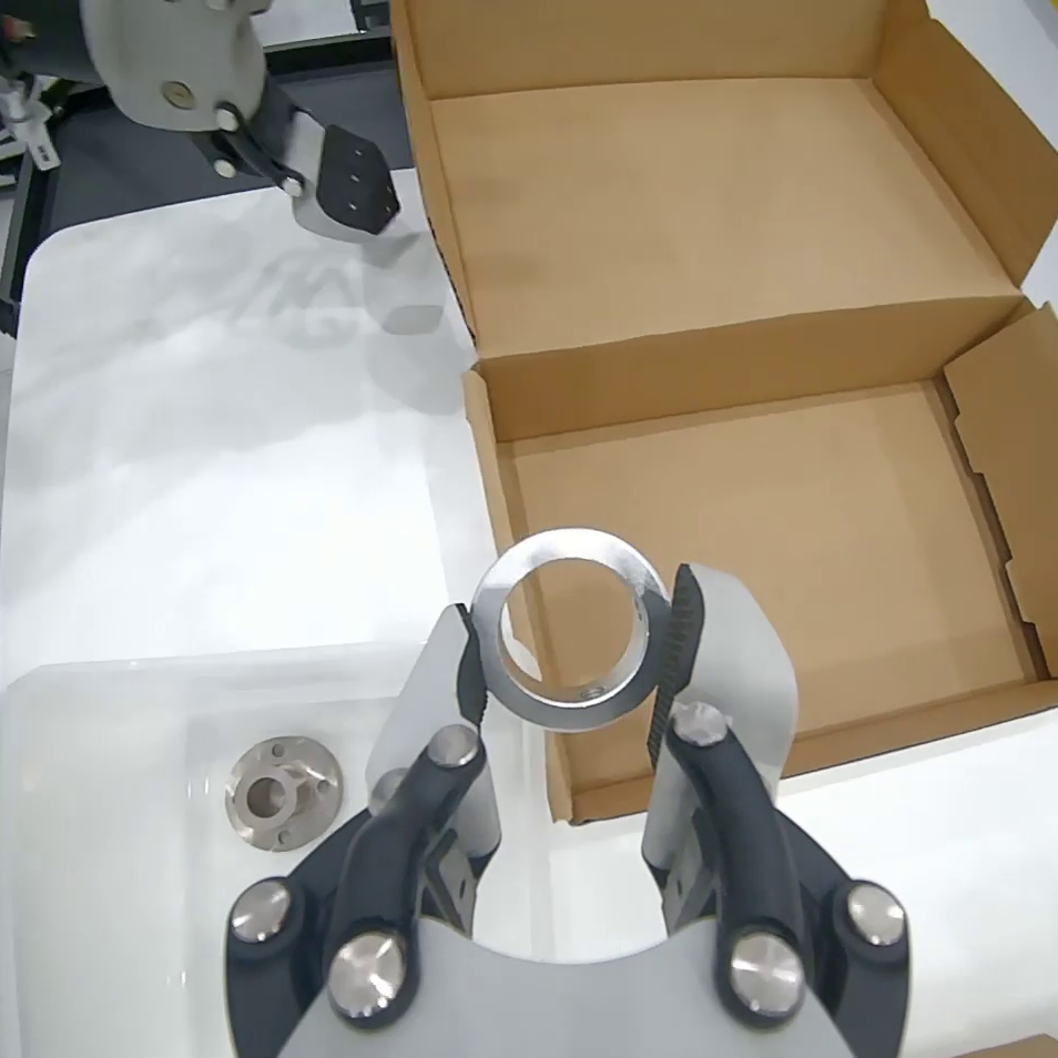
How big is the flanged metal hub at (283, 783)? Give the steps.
True size ~ 5.6 cm
Edge pixels: (283, 735), (283, 852)
Size in the image = 852 - 735 = 117 px
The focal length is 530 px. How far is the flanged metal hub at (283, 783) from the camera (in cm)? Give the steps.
Distance = focal length * true size / size in the image = 530 * 5.6 / 117 = 25.4 cm
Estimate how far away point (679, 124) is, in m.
0.311
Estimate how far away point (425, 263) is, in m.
0.346
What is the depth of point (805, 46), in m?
0.314
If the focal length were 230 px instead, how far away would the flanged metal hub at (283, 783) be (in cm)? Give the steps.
Distance = focal length * true size / size in the image = 230 * 5.6 / 117 = 11.0 cm
